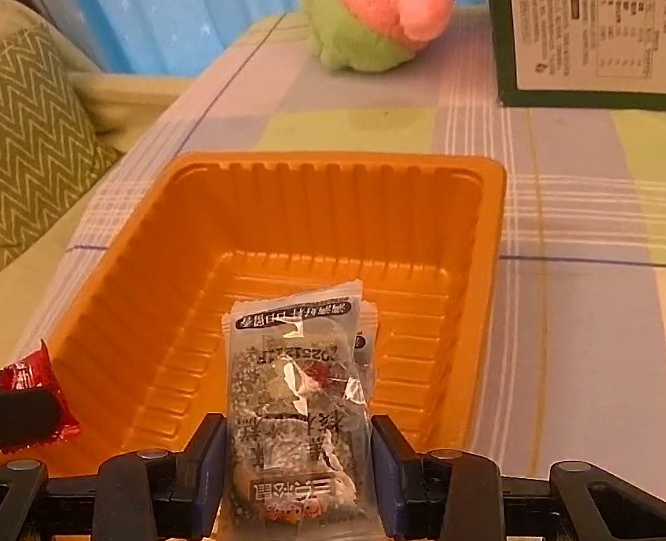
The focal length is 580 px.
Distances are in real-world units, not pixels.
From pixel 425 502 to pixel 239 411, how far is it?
0.194 feet

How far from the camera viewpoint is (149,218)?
34.9cm

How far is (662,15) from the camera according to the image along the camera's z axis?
37.4cm

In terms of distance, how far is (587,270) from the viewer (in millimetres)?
335

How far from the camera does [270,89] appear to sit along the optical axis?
56.8cm

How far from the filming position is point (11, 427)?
0.169m

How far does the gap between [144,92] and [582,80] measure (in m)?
0.923

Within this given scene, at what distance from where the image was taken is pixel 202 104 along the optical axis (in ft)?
1.887

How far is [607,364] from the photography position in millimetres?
288

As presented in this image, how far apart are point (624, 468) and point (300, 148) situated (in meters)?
0.346

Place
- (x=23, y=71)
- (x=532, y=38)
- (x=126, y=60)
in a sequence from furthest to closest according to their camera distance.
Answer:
(x=126, y=60) → (x=23, y=71) → (x=532, y=38)

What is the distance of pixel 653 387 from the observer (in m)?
0.272

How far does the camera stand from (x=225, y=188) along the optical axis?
379 mm

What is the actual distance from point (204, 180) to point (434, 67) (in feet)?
0.911

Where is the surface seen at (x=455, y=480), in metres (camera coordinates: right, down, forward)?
(0.020, 0.034, 0.090)

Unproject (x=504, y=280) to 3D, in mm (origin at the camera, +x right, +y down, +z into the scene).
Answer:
(103, 6, 344)

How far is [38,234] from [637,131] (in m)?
1.073

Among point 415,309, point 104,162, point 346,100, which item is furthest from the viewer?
point 104,162

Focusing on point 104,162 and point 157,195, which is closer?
point 157,195

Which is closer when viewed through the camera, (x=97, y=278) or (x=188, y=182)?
(x=97, y=278)

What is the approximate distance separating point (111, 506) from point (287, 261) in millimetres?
314

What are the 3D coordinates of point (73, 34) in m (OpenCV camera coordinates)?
(-0.631, -0.589, 1.270)

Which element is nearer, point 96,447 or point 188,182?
point 96,447
